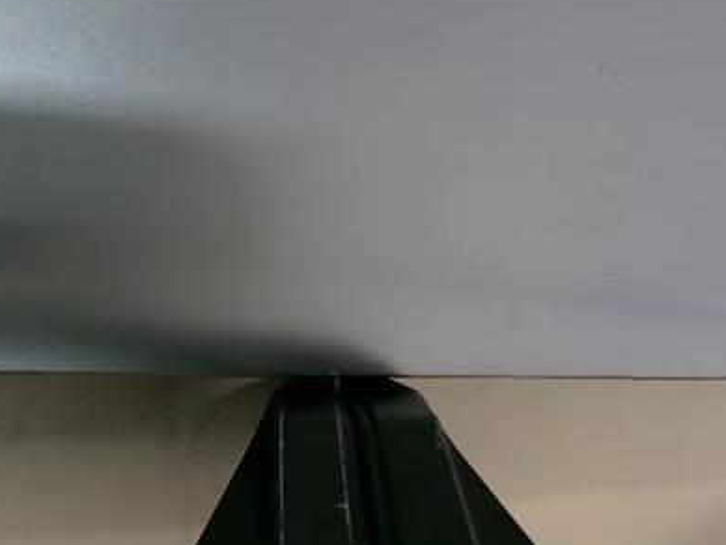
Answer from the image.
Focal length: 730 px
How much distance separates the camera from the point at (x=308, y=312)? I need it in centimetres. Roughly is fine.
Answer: 8 cm
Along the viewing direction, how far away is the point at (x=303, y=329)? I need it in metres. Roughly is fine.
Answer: 0.08 m
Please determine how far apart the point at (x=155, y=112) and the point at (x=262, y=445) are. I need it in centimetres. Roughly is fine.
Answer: 3 cm
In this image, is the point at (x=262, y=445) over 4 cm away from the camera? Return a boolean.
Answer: true
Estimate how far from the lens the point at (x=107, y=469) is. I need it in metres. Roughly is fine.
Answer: 0.09 m
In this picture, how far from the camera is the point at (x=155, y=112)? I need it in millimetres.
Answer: 70 mm
